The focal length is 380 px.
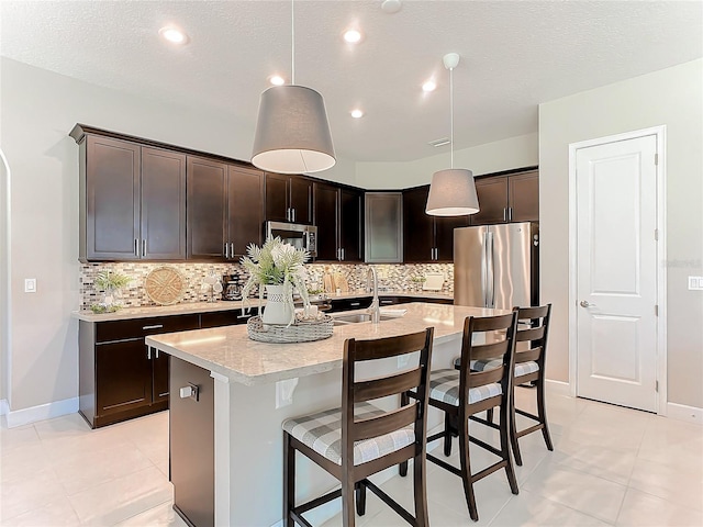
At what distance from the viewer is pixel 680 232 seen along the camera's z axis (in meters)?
3.21

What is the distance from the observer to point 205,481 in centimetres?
170

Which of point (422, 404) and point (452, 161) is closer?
point (422, 404)

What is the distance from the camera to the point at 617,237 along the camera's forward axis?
11.6 ft

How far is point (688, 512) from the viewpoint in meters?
1.99

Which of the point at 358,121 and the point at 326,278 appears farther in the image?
the point at 326,278

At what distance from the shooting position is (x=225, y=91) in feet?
12.0

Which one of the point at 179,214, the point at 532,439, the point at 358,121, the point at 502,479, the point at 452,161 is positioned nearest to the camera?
the point at 502,479

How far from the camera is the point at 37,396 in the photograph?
10.7 ft

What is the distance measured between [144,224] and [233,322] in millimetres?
1263

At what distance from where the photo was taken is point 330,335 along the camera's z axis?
206cm

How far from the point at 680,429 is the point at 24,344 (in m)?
5.48

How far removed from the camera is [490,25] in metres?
2.67

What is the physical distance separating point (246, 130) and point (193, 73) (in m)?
1.42

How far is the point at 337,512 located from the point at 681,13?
3853 mm

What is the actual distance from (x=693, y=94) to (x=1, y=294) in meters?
6.33

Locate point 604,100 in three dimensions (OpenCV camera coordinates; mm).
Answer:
(2414, -1555, 3596)

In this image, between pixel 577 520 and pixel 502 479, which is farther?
pixel 502 479

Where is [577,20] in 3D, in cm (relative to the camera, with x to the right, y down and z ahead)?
(156, -168, 261)

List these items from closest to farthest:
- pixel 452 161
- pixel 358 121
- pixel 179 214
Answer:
1. pixel 179 214
2. pixel 358 121
3. pixel 452 161

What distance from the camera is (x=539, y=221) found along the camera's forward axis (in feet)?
13.3

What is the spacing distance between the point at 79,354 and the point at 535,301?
4587 millimetres

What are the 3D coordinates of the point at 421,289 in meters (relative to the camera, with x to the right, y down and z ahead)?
(1.12, 0.41, 6.06)
